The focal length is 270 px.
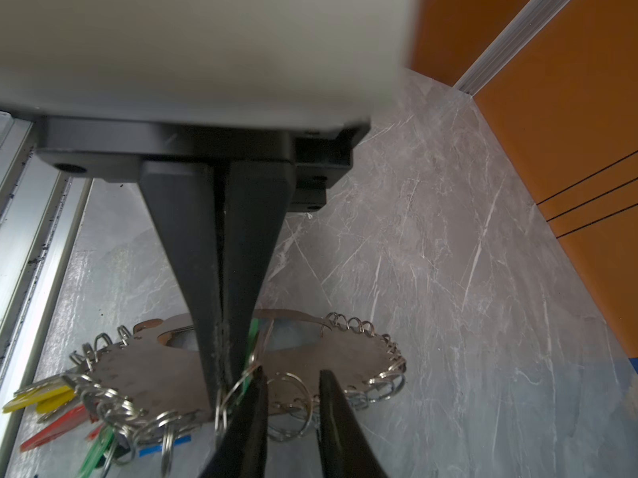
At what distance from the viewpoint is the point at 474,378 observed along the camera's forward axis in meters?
0.296

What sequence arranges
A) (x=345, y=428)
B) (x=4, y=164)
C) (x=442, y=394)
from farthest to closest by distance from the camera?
(x=442, y=394), (x=4, y=164), (x=345, y=428)

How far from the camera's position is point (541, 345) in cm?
37.1

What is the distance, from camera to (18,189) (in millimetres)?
176

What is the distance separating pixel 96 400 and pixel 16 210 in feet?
0.555

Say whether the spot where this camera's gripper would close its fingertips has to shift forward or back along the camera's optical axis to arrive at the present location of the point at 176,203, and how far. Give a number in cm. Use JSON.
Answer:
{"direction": "back", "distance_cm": 2.3}

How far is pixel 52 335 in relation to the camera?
0.502 ft

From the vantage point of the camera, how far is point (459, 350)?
11.93 inches

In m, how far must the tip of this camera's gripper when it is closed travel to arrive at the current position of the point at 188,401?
0.040

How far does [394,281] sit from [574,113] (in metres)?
0.545

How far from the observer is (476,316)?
0.340 meters

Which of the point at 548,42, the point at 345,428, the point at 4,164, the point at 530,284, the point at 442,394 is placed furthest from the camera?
the point at 548,42

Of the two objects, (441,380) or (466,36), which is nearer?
(441,380)

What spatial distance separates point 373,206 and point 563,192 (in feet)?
1.522

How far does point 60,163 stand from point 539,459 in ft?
1.379

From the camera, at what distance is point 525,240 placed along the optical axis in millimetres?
481

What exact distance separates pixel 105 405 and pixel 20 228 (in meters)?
0.163

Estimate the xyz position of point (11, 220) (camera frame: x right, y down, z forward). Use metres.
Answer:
(-0.215, -0.012, 0.167)

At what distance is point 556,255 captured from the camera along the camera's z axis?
1.656 ft

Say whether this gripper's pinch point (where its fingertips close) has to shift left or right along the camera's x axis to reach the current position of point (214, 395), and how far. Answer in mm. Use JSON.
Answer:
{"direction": "left", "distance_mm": 24}

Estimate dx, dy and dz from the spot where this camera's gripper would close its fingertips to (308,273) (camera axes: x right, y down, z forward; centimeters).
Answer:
(-0.1, -1.7, 16.2)

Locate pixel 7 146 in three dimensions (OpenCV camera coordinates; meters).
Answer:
(-0.241, -0.067, 0.182)

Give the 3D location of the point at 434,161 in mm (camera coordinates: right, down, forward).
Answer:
(190, -123, 466)

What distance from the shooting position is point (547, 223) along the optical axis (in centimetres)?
55.2

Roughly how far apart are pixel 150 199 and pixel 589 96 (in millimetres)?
755

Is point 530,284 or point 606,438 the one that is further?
point 530,284

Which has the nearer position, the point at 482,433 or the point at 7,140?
the point at 7,140
